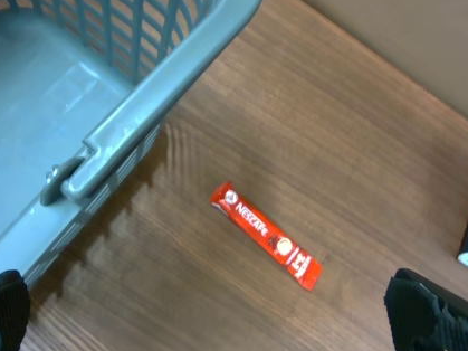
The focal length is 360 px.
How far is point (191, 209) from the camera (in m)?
0.422
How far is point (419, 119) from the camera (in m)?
0.502
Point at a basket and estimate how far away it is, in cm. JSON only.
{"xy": [28, 59], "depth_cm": 40.4}
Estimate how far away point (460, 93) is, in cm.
48.8
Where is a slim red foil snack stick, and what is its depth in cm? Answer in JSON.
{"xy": [247, 217], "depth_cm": 42.1}
